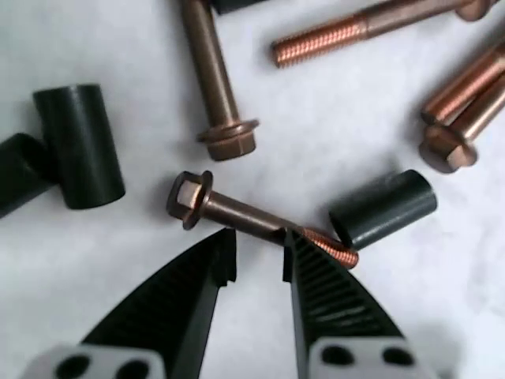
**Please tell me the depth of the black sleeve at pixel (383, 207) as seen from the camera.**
12.3 cm

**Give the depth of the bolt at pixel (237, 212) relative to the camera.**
12.1 cm

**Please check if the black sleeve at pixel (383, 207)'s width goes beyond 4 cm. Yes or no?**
no

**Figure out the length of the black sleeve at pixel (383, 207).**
3.6 cm

